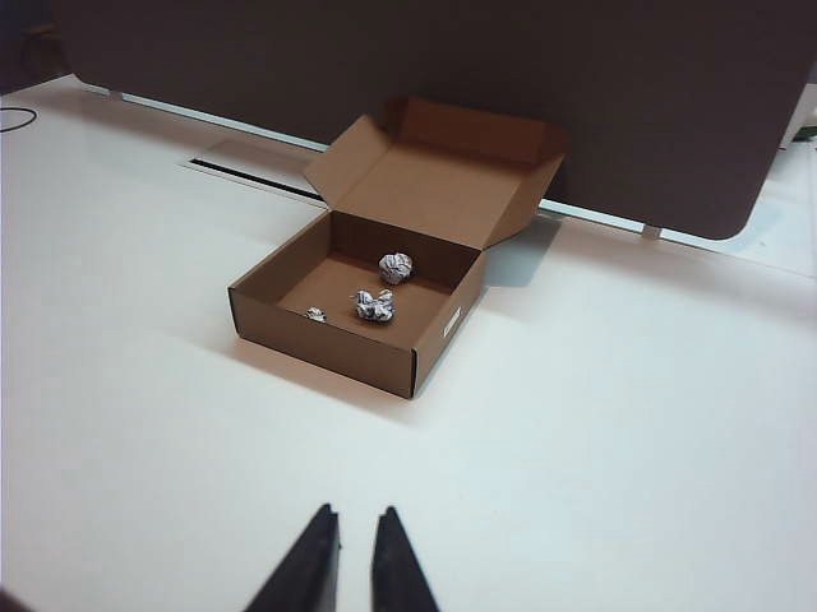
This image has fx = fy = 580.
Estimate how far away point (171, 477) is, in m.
0.47
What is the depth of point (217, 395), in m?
0.54
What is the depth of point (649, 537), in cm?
44.1
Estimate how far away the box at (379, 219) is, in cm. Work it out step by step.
True span ≈ 25.9 cm
Edge pixels: (305, 171), (482, 285)
Span in the image = sqrt((482 - 305)^2 + (285 - 171)^2) = 211 px
Distance = focal length * true span / span in the image = 580 * 25.9 / 211 = 71.2 cm
